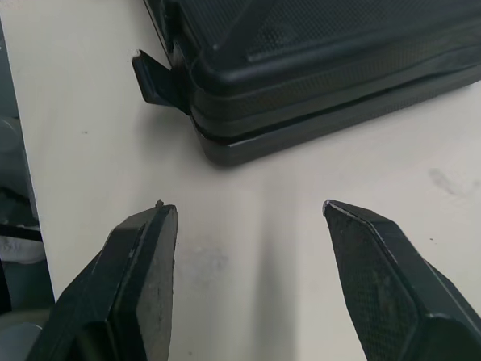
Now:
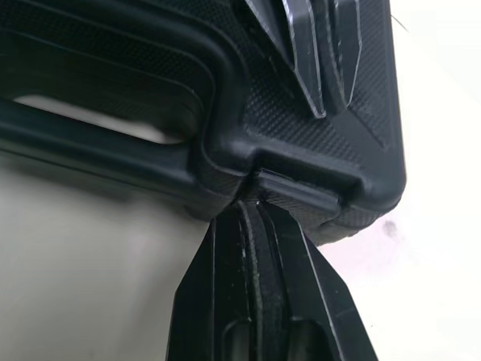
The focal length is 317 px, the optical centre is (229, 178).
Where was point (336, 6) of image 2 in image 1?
out of view
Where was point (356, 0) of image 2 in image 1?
out of view
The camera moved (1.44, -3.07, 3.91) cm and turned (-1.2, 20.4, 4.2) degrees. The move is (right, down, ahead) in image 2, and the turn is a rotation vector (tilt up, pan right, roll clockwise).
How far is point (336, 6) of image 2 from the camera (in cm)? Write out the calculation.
Match in image 1: out of view, so can't triangulate
Estimated depth ≈ 8.1 cm
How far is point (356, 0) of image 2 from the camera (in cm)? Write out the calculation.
Match in image 1: out of view, so can't triangulate
Estimated depth ≈ 8.2 cm
